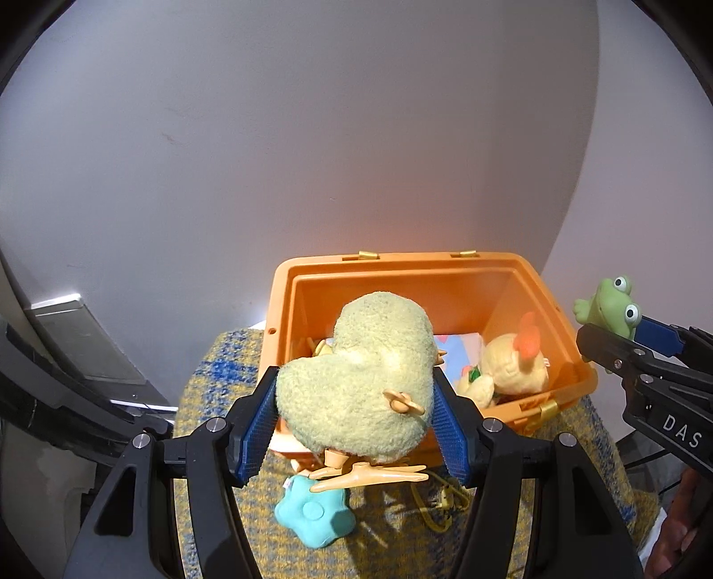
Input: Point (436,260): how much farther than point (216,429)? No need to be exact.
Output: about 203 millimetres
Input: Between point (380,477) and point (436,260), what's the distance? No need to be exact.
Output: about 227 millimetres
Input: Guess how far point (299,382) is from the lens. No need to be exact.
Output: about 95 millimetres
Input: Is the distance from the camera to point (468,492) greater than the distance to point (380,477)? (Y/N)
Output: Y
